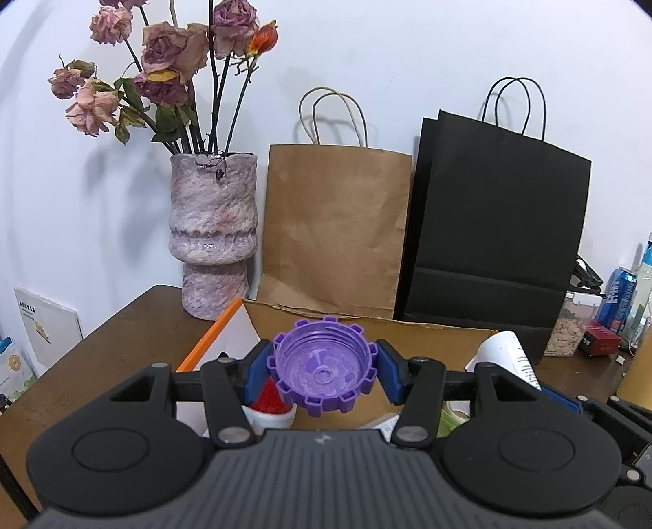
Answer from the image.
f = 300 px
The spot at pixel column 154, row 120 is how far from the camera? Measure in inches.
Estimated at 14.1 in.
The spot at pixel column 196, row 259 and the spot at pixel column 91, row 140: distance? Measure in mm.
My estimate is 433 mm.
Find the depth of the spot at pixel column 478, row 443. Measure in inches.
The spot at pixel column 478, row 443 sits about 2.0 in away.
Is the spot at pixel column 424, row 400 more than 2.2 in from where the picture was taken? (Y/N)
Y
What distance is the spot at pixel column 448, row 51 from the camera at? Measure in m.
It's roughly 0.358 m from the lens.
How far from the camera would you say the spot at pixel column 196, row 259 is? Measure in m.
It's about 0.378 m away.
